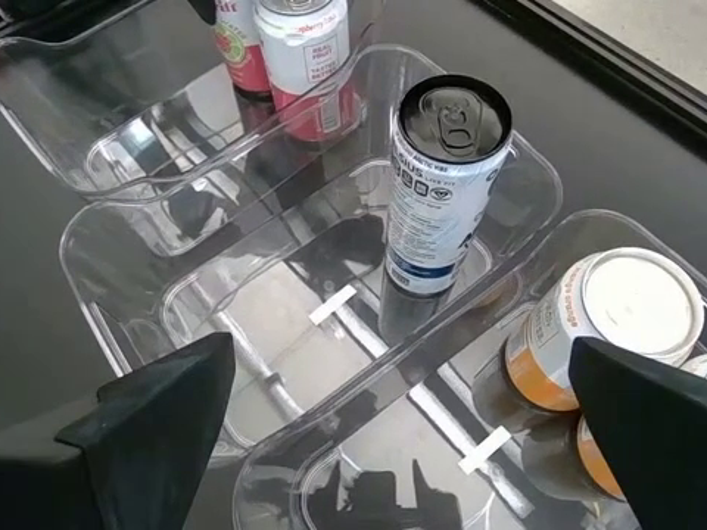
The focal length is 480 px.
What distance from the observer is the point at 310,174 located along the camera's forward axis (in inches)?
16.12

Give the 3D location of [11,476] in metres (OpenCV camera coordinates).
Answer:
(-0.034, 0.021, 0.048)

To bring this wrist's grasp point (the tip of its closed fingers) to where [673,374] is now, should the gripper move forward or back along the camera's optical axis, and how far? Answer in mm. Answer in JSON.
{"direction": "back", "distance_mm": 26}

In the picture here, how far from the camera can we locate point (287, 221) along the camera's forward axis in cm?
39.1

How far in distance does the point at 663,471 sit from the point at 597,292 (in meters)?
0.159

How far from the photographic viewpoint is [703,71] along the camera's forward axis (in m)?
1.444

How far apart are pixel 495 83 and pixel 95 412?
1.519 feet

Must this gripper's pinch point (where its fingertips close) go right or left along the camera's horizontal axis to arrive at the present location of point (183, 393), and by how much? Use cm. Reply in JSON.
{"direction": "left", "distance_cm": 4.2}

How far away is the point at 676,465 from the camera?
0.247 ft

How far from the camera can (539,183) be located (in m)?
0.286

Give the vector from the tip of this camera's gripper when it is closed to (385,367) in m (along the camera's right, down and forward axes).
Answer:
(0.005, 0.036, 0.146)

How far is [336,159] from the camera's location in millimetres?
415

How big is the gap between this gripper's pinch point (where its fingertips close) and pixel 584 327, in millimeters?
147

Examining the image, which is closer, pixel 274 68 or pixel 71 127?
pixel 274 68

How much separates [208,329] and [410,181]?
200 mm

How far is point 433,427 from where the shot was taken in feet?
1.041

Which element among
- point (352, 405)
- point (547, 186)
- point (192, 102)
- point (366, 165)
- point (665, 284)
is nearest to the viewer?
point (665, 284)

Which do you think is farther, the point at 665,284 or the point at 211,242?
the point at 211,242

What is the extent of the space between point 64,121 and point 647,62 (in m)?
0.552

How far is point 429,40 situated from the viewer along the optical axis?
47.9cm

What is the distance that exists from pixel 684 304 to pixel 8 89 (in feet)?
1.930

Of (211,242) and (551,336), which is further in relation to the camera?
(211,242)

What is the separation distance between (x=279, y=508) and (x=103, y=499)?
10.63 inches

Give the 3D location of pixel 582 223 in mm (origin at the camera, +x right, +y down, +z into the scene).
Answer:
(131, -24, 269)

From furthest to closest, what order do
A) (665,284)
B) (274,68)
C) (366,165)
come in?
1. (366,165)
2. (274,68)
3. (665,284)

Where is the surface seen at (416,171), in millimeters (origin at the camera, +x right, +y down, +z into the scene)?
(30, -45, 228)

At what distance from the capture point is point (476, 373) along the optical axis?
1.087 ft
